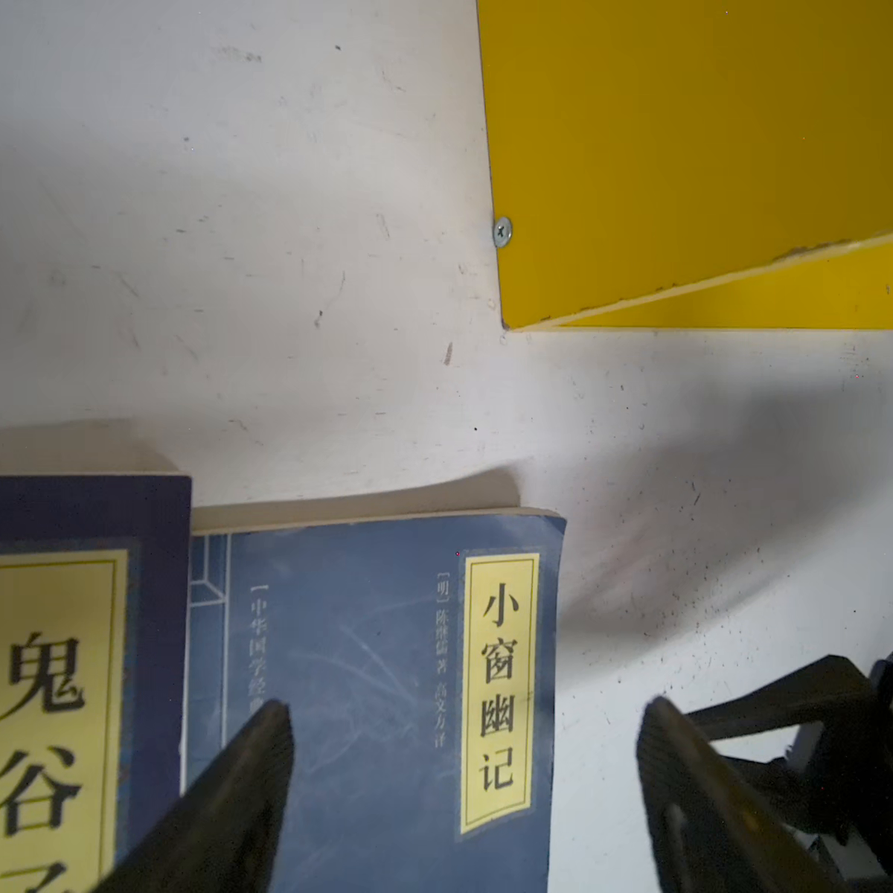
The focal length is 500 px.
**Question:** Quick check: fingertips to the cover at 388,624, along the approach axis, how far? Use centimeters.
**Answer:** 6 centimeters forward.

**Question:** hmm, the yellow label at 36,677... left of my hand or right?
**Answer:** That's left.

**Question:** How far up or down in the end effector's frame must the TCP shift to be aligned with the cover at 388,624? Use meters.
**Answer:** Move the gripper 0.04 meters down.

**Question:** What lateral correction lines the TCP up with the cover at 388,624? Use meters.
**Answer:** About 0.02 meters left.

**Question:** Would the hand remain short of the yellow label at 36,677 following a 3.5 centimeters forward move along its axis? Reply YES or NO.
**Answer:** NO

